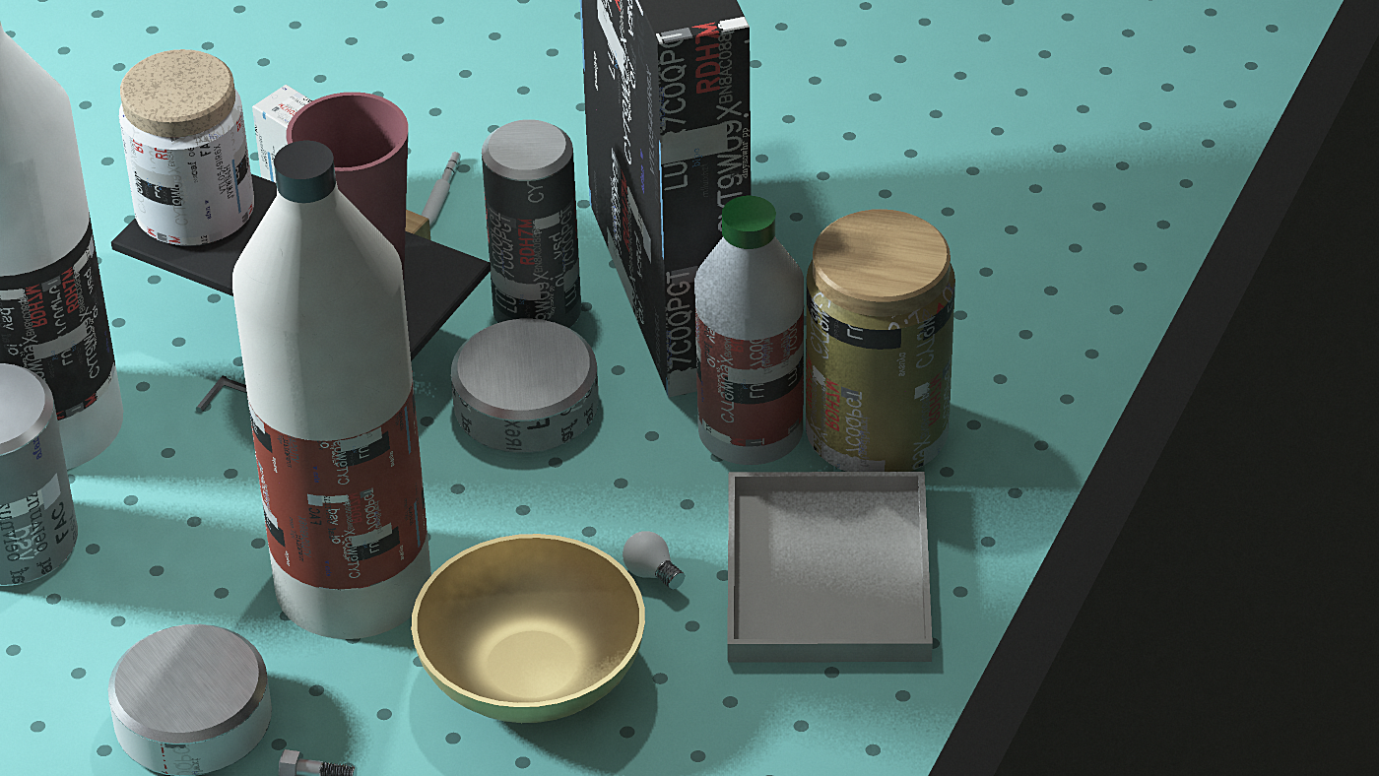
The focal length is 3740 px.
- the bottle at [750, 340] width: 0.2 ft
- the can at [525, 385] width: 0.3 ft
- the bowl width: 0.4 ft
